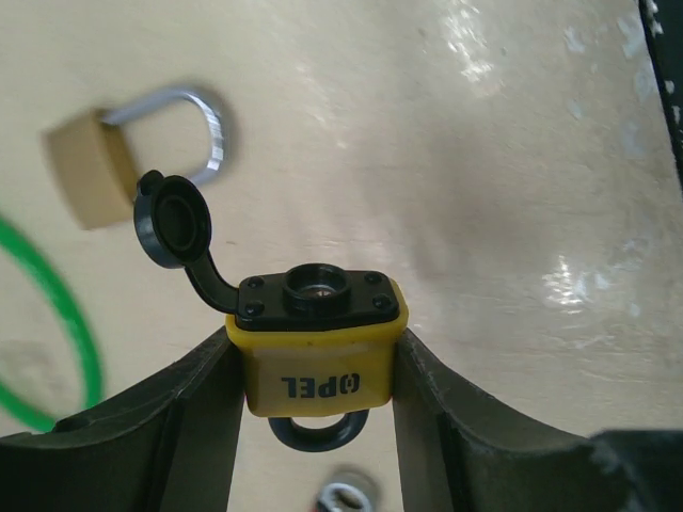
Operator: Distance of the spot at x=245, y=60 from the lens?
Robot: Approx. 194 mm.
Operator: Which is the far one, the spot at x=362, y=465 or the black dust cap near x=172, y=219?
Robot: The spot at x=362, y=465.
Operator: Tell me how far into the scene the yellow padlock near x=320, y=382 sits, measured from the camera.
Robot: Approx. 122 mm.
